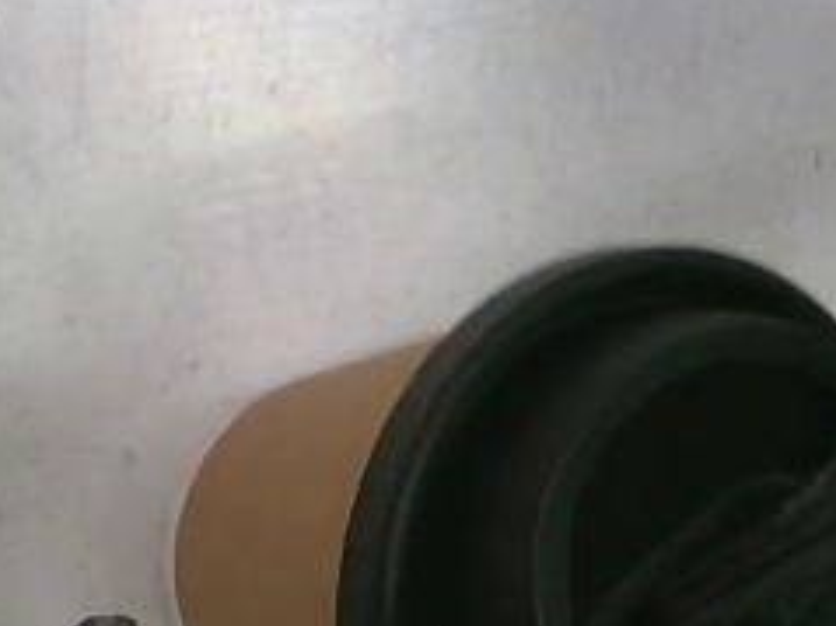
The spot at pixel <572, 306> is 0.09 meters above the table.
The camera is 0.22 meters above the table.
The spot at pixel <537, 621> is 0.11 meters above the table.
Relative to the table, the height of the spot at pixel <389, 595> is 0.09 meters.
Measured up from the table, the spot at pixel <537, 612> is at 0.11 meters.
